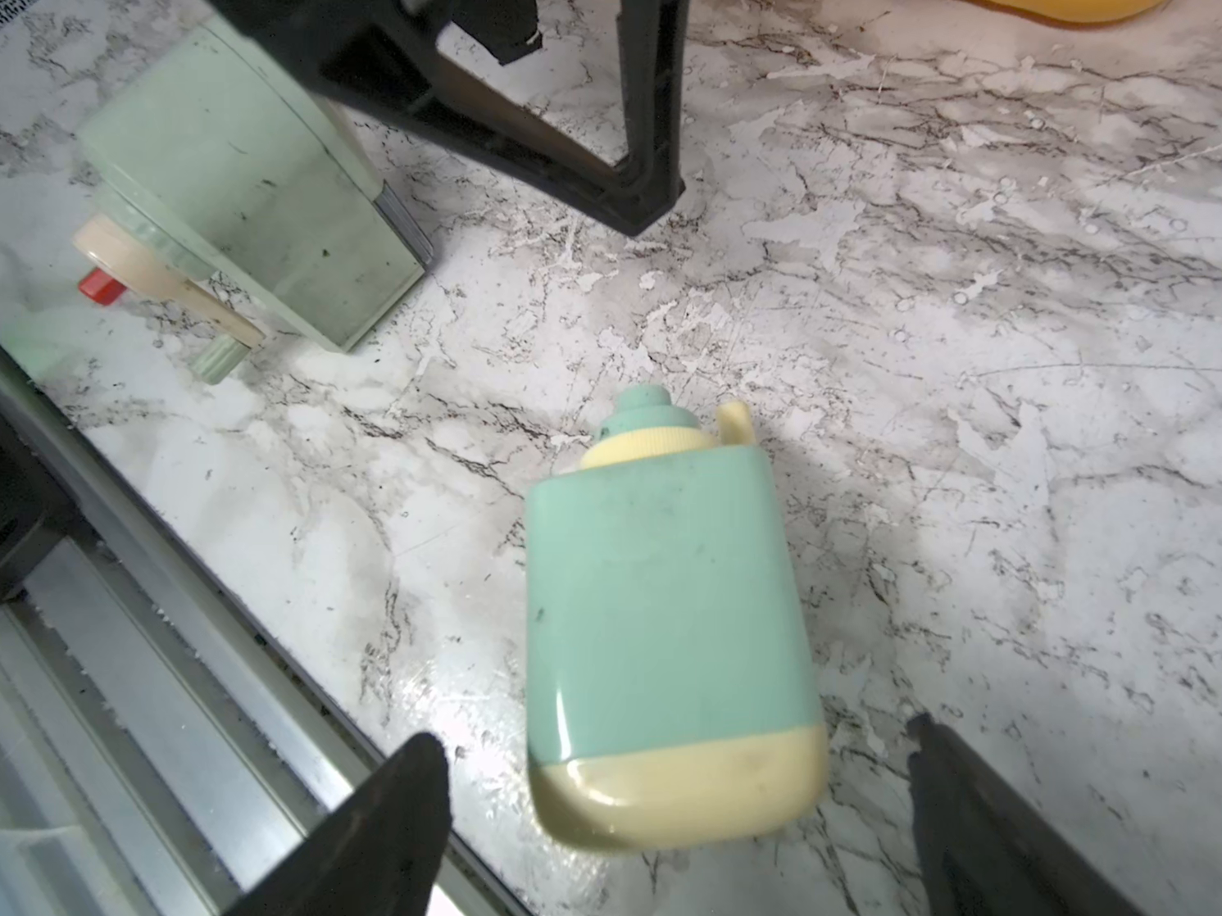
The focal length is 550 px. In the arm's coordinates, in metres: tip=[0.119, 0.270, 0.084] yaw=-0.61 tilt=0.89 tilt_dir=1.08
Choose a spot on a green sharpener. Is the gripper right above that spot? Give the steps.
Green sharpener: at (666, 624)
Going straight down, the gripper lands at: (680, 767)
Gap right in the picture: about -0.002 m
Gap up in the picture: about 0.022 m
Picture right, in the arm's axes = (cos(yaw), sin(yaw)) = (cos(-0.61), sin(-0.61)) = (0.820, -0.573)
Picture up, in the arm's axes = (-sin(yaw), cos(yaw)) = (0.573, 0.820)
Move = gap right * picture right + gap up * picture up = -0.002 * (0.820, -0.573) + 0.022 * (0.573, 0.820) = (0.011, 0.019) m
Target = tip + move = (0.119, 0.270) + (0.011, 0.019) = (0.130, 0.289) m
Length of the move = sqrt(0.011^2 + 0.019^2) = 0.022 m
Lined up (within 0.02 m)? 0.022 >= 0.02, so no
